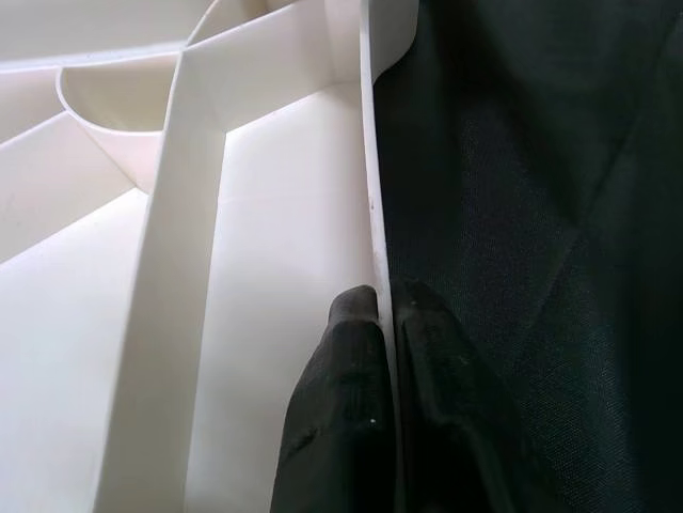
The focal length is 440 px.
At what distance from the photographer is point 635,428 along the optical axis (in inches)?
5.23

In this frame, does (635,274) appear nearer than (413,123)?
Yes

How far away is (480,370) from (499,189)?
0.134 metres

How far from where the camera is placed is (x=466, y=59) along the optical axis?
0.219 meters

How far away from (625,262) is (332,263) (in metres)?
0.111

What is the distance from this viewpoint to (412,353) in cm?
6.8

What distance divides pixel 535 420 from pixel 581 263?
0.063m

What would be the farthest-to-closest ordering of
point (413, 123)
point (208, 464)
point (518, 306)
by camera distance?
point (413, 123), point (518, 306), point (208, 464)

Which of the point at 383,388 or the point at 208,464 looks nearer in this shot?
the point at 383,388

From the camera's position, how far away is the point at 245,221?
0.172m

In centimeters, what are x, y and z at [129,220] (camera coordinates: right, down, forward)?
(-9.2, -1.6, 18.5)

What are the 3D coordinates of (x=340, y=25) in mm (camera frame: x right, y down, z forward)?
(-1, -94, 174)

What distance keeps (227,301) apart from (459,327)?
0.332ft

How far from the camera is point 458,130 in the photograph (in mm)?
200

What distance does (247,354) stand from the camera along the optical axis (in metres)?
0.143

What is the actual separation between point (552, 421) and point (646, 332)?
48 millimetres

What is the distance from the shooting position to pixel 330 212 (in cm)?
16.7

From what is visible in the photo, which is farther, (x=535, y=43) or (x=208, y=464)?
(x=535, y=43)

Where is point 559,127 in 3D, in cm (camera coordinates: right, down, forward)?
(9.8, -5.9, 19.5)

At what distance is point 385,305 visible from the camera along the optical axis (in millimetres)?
80

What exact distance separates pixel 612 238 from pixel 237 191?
151 mm

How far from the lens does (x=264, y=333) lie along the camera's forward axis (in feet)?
0.478

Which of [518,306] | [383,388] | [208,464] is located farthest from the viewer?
[518,306]
